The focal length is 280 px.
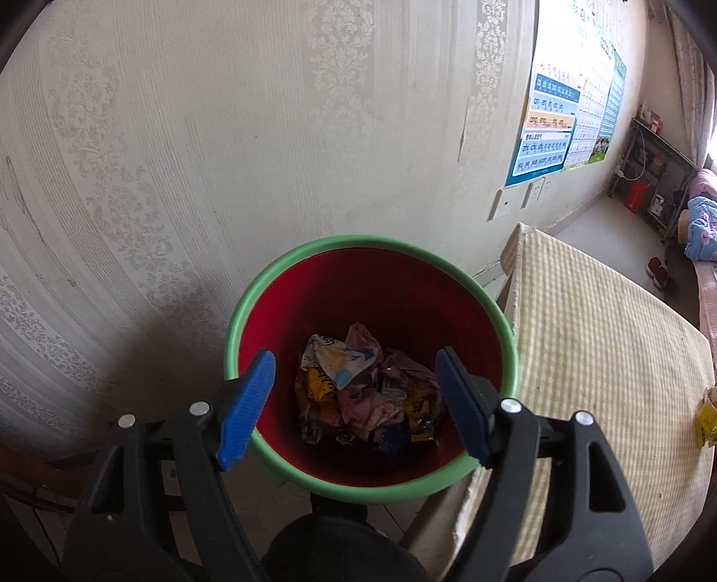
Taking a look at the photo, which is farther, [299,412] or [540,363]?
[299,412]

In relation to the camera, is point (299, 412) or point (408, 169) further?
point (408, 169)

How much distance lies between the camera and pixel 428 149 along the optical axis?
0.368 meters

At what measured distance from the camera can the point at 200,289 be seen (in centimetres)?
32.6

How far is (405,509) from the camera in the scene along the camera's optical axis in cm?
46.5

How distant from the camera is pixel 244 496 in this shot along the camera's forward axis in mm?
493

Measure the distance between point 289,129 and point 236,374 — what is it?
0.792 feet

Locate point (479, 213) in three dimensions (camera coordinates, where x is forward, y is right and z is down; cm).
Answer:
(56.4, 27.6, -15.2)

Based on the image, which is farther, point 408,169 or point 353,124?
point 408,169

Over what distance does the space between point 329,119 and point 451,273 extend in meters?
0.210

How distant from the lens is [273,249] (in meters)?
0.351

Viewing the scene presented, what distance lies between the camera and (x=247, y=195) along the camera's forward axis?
28.0cm

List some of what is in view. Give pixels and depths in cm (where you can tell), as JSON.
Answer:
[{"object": "pale patterned wall", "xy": [179, 157], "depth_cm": 20.8}, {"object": "checked yellow cloth", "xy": [605, 336]}]

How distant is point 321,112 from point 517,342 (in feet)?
1.021

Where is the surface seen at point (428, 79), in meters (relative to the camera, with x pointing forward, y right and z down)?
(0.280, 0.094, -0.263)

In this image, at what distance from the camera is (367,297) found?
331 millimetres

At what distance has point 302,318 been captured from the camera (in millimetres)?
323

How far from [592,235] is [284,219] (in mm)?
1577
